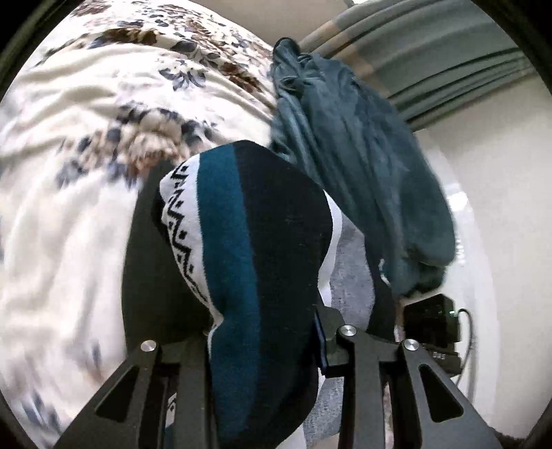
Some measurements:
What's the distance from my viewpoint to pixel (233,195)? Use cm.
8.7 cm

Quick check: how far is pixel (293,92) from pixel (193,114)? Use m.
0.316 m

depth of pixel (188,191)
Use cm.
9.0 cm

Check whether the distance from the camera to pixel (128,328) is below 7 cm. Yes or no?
No

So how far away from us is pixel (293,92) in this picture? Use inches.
18.5 in

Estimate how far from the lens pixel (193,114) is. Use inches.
11.0 in

